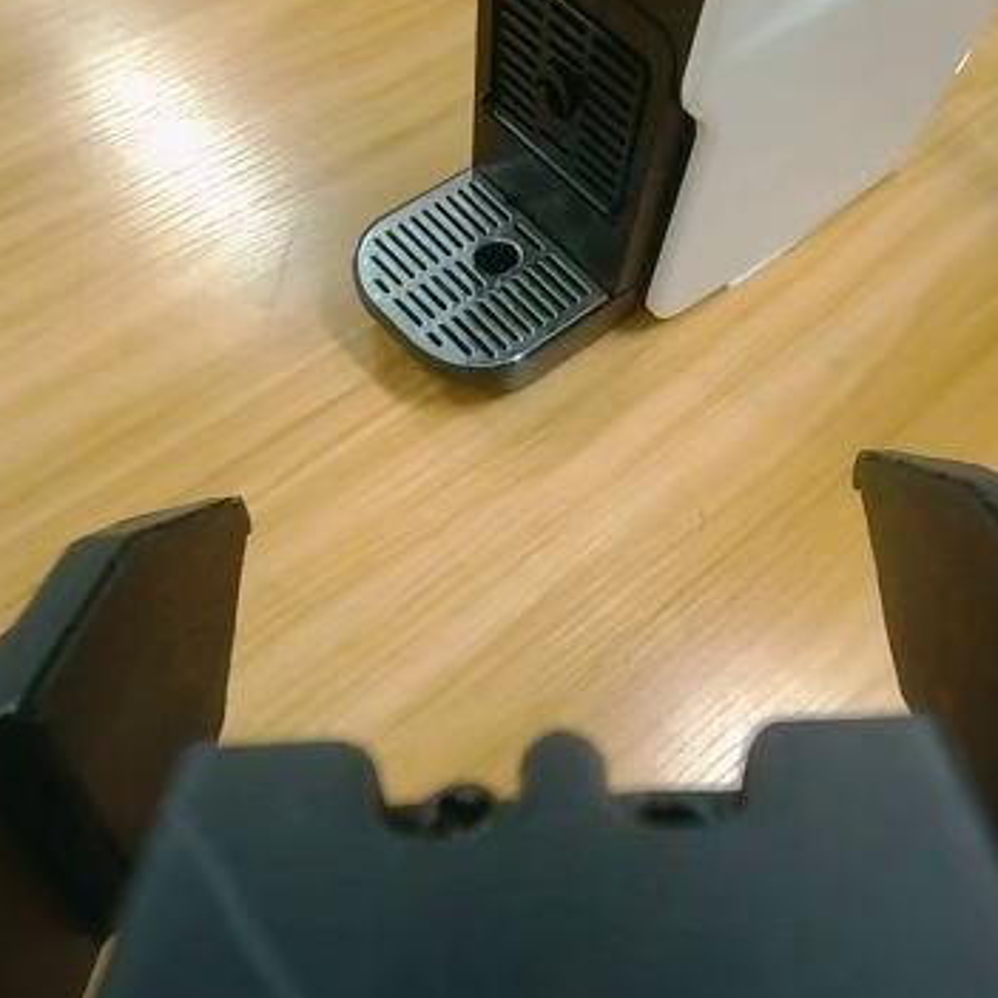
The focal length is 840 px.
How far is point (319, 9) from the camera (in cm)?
41.0
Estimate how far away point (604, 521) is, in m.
0.312
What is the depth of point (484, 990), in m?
0.045
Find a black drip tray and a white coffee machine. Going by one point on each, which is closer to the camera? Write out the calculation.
Black drip tray: pixel (459, 274), depth ≈ 32.0 cm
White coffee machine: pixel (732, 18), depth ≈ 22.3 cm
Compare the depths: 22.3 < 32.0
Closer: white coffee machine
